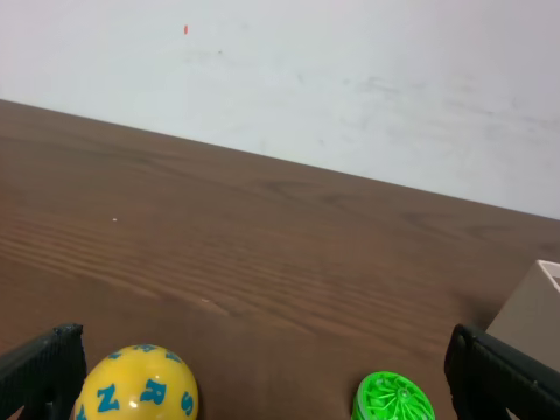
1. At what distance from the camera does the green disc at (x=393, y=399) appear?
24.9 cm
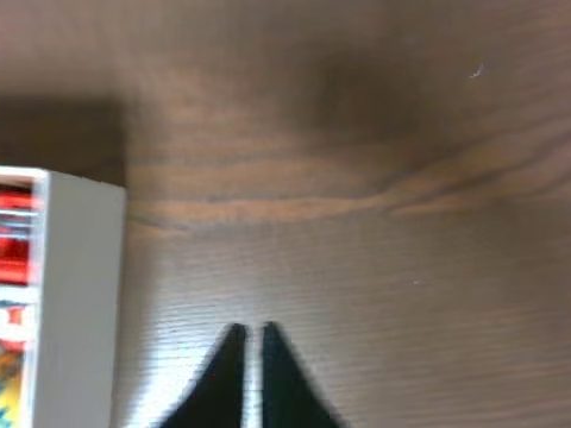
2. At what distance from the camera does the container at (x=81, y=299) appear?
19.6 cm
